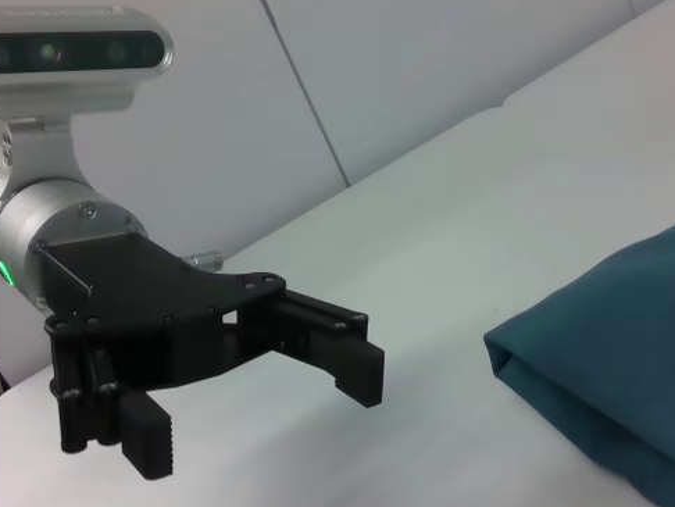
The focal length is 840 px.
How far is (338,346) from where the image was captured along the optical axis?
0.309m

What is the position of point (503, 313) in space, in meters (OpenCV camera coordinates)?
(0.105, 0.038, 0.535)

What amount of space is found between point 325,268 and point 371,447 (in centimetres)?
27.9

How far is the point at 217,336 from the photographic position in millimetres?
315

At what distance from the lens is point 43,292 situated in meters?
0.356

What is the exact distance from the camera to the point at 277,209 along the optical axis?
897mm

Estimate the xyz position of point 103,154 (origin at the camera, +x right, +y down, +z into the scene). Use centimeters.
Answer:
(-22.8, -9.6, 81.9)

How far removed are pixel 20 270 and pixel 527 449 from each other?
25.2cm

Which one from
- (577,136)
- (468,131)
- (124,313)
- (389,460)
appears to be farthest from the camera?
(468,131)

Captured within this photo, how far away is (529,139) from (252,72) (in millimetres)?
282

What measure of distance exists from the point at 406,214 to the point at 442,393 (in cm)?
29.3

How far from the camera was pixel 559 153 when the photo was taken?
0.723 meters

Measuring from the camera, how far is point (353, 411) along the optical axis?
51.2 cm

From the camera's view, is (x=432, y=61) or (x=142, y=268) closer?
(x=142, y=268)

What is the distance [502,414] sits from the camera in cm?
44.7

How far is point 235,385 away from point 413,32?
0.460 metres

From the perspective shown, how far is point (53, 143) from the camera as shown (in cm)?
38.1

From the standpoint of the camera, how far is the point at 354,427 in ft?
1.633

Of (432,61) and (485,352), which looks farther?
(432,61)

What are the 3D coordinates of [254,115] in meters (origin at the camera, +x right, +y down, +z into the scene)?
(-0.085, -0.141, 0.862)

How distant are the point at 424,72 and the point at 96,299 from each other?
664 mm

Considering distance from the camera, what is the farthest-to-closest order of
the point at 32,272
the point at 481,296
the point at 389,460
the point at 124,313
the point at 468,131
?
the point at 468,131, the point at 481,296, the point at 389,460, the point at 32,272, the point at 124,313

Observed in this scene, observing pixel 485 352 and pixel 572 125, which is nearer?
pixel 485 352
